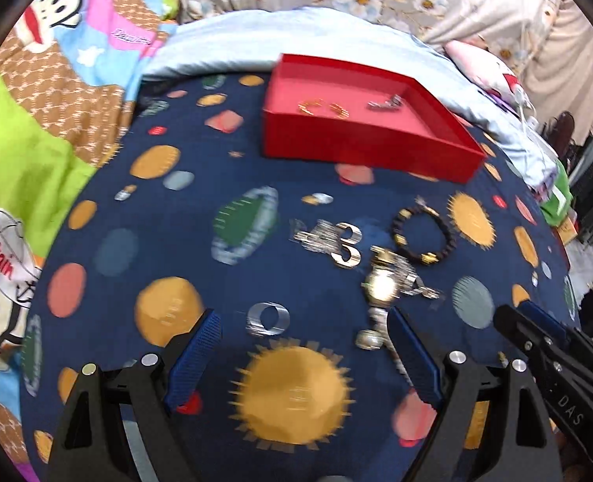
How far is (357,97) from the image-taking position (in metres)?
0.323

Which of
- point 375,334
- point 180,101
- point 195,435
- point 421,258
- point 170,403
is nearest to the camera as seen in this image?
point 170,403

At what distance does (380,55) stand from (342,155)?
497 millimetres

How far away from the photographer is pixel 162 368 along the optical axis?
6.6 centimetres

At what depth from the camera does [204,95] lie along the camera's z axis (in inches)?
11.72

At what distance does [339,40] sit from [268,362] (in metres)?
0.717

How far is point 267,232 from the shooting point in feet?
0.570

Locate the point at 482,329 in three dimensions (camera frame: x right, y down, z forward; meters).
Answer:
(0.151, 0.073, 0.144)

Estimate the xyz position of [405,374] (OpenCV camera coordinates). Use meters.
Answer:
(0.070, 0.086, 0.126)

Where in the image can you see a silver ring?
(267, 319)

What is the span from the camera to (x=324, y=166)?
21.8cm

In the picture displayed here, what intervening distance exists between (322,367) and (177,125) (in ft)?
0.968

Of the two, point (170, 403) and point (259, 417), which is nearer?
point (170, 403)

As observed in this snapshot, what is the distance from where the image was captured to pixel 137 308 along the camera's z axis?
0.430 feet

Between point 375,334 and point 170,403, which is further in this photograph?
point 375,334

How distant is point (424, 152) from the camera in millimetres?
202

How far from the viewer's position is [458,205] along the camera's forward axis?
21.4 cm

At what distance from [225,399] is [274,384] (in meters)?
0.030
